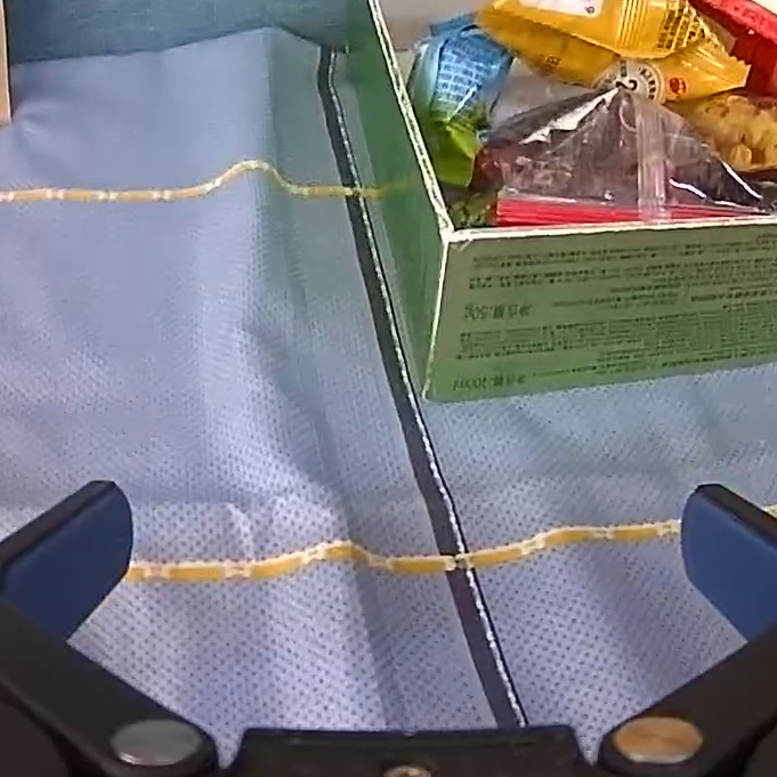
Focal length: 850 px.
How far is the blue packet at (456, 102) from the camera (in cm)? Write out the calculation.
Physical size ≈ 2.9 cm
Edge pixels: (407, 84), (491, 115)
Size in the image = √((491 - 407)² + (115 - 84)²) = 90 px
Distance from the camera = focal length × physical size / size in the image = 850 × 2.9 / 90 = 27.4 cm
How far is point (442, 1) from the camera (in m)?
0.38
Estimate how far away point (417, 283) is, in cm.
24.6
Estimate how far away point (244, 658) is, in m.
0.18
